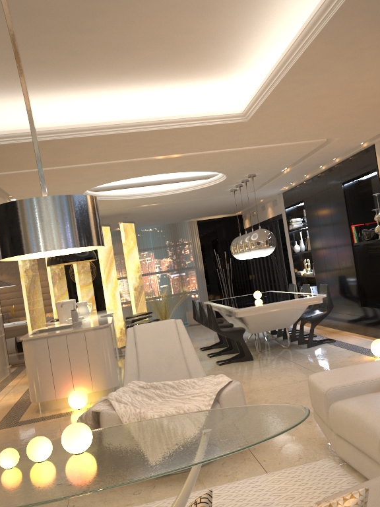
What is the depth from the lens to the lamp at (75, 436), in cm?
281.0
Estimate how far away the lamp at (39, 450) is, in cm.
276.8
